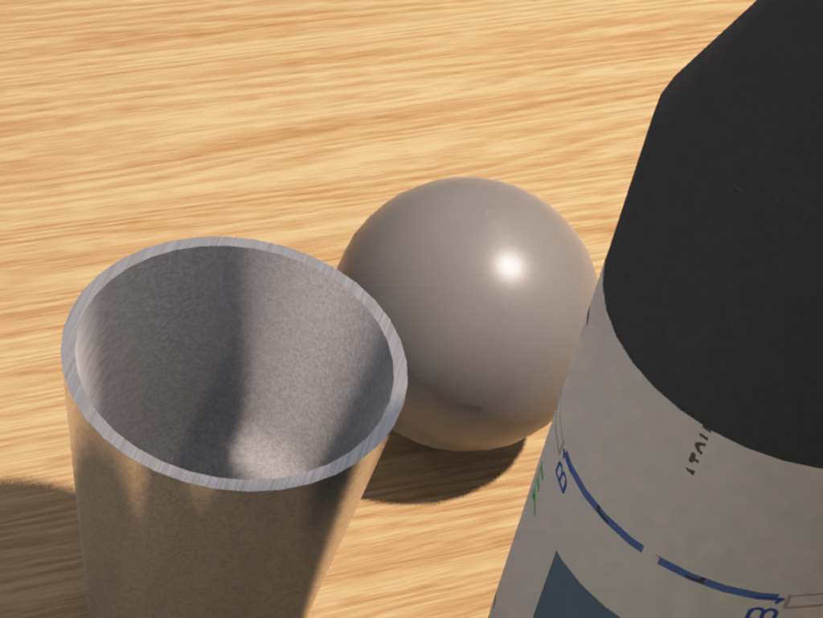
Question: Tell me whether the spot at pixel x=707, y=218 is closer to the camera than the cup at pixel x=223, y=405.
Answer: yes

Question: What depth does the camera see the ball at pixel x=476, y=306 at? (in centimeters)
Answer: 50.9 cm

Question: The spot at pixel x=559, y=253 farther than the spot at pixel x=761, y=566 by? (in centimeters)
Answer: 13.5 cm

